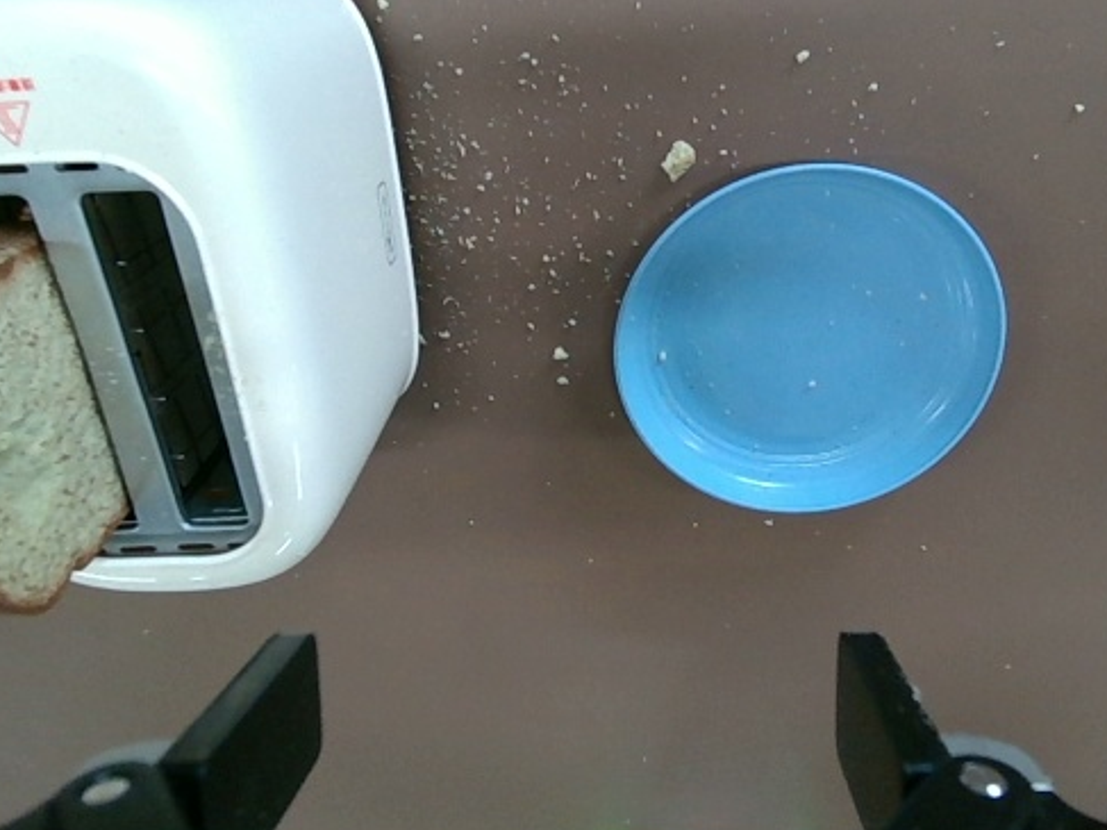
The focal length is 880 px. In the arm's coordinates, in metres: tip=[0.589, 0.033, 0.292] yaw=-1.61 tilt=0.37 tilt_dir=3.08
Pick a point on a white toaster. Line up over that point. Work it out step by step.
White toaster: at (244, 219)
Spot straight below the gripper: (618, 175)
Offset right in the image ≈ -0.113 m
Offset up in the image ≈ 0.037 m (as if seen from straight overhead; perspective puts the point's pixel below the landing spot)
Image right, in the arm's axes = (cos(yaw), sin(yaw)) = (cos(-1.61), sin(-1.61)) = (-0.039, -0.999)
Image up, in the arm's axes = (-sin(yaw), cos(yaw)) = (0.999, -0.039)
Move = offset right · image right + offset up · image up = -0.113 · (-0.039, -0.999) + 0.037 · (0.999, -0.039) = (0.041, 0.111) m
Target = tip + move = (0.589, 0.033) + (0.041, 0.111) = (0.630, 0.144) m
Length of the move = √(0.041² + 0.111²) = 0.118 m
Already lined up (within 0.02 m)? 0.118 ≥ 0.02, so no
